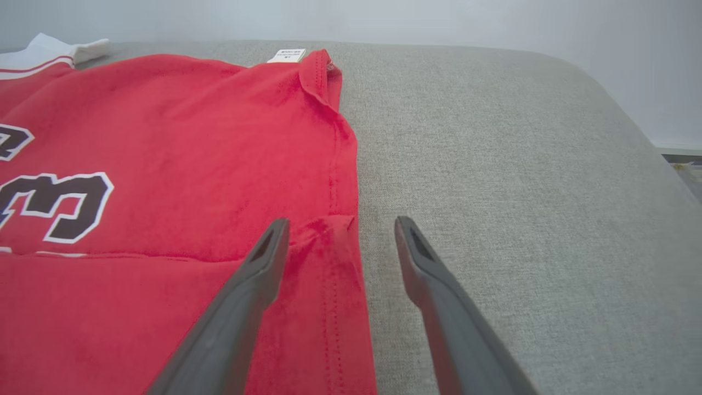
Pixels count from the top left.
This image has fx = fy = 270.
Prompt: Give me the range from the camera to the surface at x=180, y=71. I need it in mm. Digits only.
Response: 207

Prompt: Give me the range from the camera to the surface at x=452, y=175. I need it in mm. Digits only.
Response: 179

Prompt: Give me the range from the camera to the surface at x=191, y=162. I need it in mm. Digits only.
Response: 167

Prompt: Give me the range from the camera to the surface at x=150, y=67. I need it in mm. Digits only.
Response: 200

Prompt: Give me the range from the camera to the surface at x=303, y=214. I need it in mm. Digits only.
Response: 150

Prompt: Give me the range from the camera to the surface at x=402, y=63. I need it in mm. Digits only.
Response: 260

